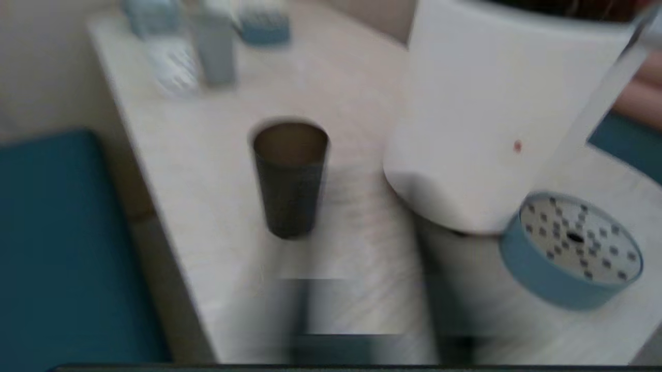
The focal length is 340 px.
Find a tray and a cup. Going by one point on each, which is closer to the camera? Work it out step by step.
Tray: at (573, 247), depth ≈ 34.5 cm
Cup: at (290, 177), depth ≈ 30.9 cm
Comparison: 30.9 < 34.5
Answer: cup
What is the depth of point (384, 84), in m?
0.696
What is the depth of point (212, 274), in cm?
34.2
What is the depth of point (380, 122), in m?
0.585
